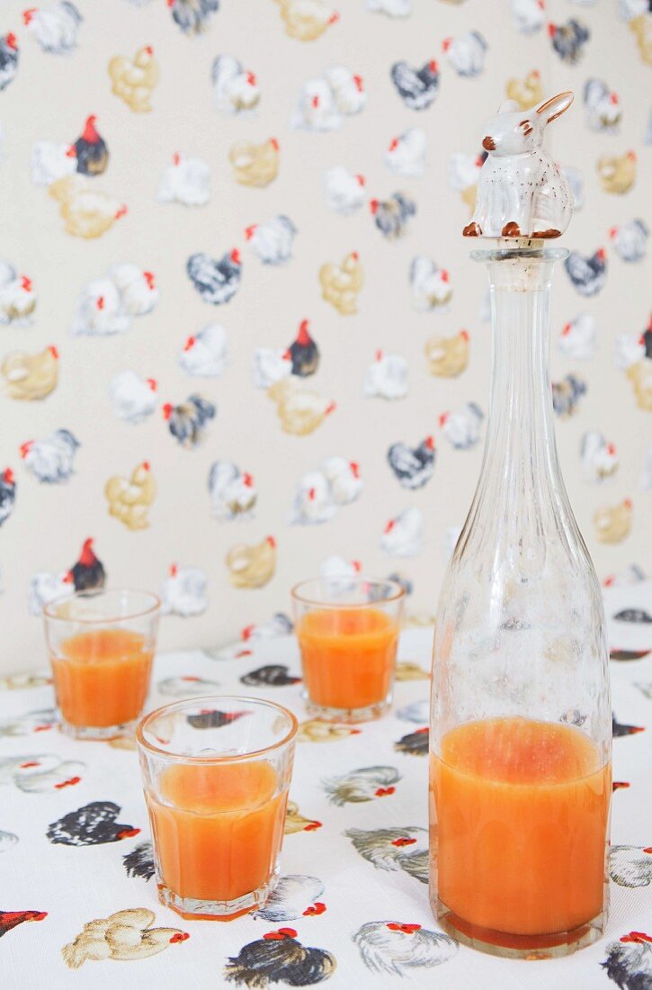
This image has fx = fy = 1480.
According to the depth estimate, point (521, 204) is 57cm from the camera.
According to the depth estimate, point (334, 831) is 71cm from the camera.
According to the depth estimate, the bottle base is 60cm from the camera.
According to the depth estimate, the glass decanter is 61cm from the camera.
